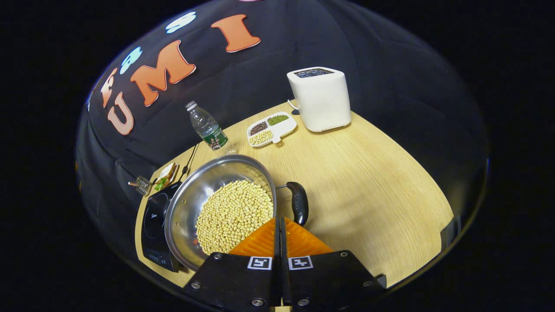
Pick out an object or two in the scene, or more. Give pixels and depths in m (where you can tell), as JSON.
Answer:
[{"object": "black induction cooktop", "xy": [154, 216]}, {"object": "steel pot", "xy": [190, 203], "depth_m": 0.268}, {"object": "wooden table", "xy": [368, 173], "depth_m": 0.211}, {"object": "water bottle", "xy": [207, 128]}, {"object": "white toaster", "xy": [321, 99], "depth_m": 0.260}]

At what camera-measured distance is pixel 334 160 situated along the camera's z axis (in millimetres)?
262

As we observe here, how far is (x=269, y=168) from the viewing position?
311 mm

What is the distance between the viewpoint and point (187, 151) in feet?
1.982

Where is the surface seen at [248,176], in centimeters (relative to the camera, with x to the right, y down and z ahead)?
(-6.2, 3.9, 28.0)

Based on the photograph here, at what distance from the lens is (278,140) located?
342mm

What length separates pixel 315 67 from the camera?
313mm

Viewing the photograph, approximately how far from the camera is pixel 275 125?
1.338 feet

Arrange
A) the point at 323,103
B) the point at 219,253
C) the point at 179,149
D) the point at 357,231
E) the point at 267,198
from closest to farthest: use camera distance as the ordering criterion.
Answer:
1. the point at 219,253
2. the point at 357,231
3. the point at 267,198
4. the point at 323,103
5. the point at 179,149

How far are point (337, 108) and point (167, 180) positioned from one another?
63.9cm

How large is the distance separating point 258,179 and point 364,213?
20.2cm

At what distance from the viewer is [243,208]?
238 millimetres

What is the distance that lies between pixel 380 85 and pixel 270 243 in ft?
2.882

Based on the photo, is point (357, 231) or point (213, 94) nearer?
point (357, 231)

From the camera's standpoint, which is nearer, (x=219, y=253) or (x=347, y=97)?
(x=219, y=253)

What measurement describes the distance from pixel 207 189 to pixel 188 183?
0.052m

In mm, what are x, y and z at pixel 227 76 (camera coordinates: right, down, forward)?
(-218, -404, 466)

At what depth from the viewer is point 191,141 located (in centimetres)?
63.4
